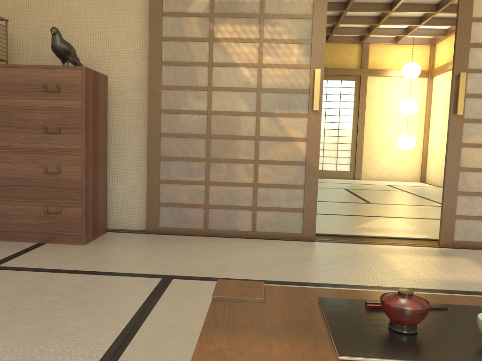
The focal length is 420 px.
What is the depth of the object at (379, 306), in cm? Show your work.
Edges: (365, 306), (447, 307)
Real size ≈ 20.1 cm
Size in pixels = √((447 − 365)² + (307 − 306)²) = 82 px
Distance from the camera = focal length × real size / size in pixels = 420 × 20.1 / 82 = 103.0 cm
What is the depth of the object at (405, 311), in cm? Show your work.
Edges: (381, 307), (430, 307)
Real size ≈ 10.5 cm
Size in pixels = 430 − 381 = 49 px
Distance from the camera = focal length × real size / size in pixels = 420 × 10.5 / 49 = 90.0 cm
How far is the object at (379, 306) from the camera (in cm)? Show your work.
Edges: (365, 304), (447, 309)
Real size ≈ 19.9 cm
Size in pixels = √((447 − 365)² + (309 − 304)²) = 82 px
Distance from the camera = focal length × real size / size in pixels = 420 × 19.9 / 82 = 101.9 cm
